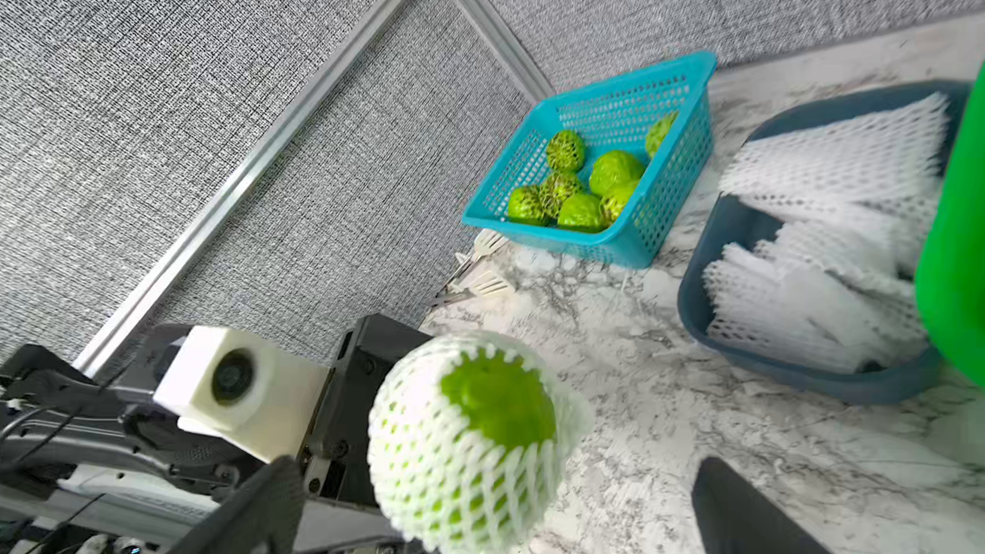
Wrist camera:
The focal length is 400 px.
### What's the approach distance from the fingertips to the custard apple located at (496,398)?
[A] 3.7 centimetres [B] 11.8 centimetres [C] 21.1 centimetres [D] 6.6 centimetres
[A]

### Tell me the sideways offset of the custard apple located at (496,398) relative to the end effector.
Left: 0.3 centimetres.

